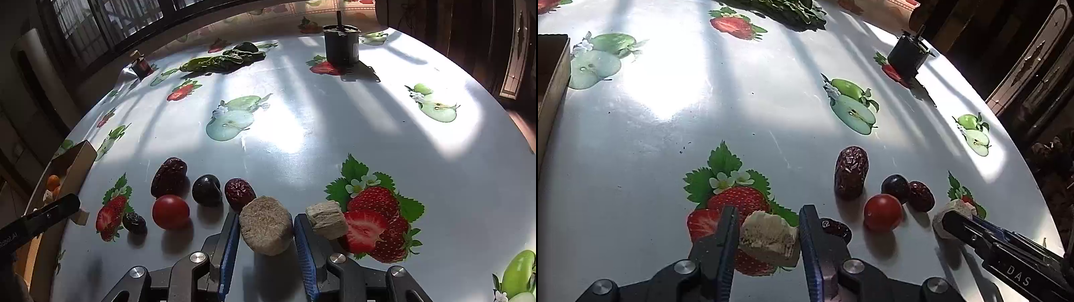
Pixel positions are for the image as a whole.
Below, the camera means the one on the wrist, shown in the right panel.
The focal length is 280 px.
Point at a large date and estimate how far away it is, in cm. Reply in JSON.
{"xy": [851, 165], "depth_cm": 19.9}
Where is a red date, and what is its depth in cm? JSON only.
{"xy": [920, 196], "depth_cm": 21.5}
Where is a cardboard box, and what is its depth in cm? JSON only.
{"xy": [557, 88], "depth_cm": 15.4}
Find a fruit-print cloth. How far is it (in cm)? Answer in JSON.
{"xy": [689, 88], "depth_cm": 22.6}
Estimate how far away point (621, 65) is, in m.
0.22
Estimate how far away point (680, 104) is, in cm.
21.1
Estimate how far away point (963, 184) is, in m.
0.28
